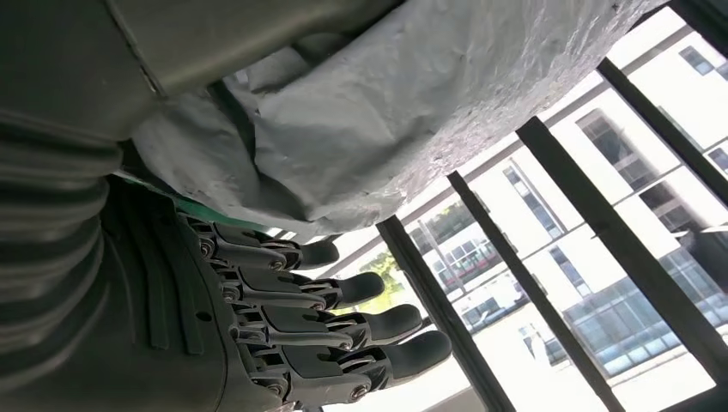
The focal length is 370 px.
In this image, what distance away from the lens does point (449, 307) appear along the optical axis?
256.0 centimetres

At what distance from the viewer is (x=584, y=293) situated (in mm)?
2316

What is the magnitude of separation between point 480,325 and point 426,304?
383mm

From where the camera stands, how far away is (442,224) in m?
2.699

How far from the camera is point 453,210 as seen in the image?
2690 millimetres

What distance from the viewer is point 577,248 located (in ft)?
7.772

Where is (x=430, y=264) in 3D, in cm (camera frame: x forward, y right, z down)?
(268.0, 48.9, 39.0)

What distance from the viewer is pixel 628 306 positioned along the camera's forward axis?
2223 mm

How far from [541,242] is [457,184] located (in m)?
0.685

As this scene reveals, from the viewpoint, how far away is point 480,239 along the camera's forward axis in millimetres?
2586

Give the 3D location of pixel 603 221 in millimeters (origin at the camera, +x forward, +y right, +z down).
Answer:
(2314, 1515, 69)

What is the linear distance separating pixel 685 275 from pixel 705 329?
0.994 ft

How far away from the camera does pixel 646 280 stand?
7.202 feet

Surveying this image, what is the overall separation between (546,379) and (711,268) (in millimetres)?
1138

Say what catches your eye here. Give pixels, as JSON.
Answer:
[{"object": "grey package", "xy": [386, 112]}]
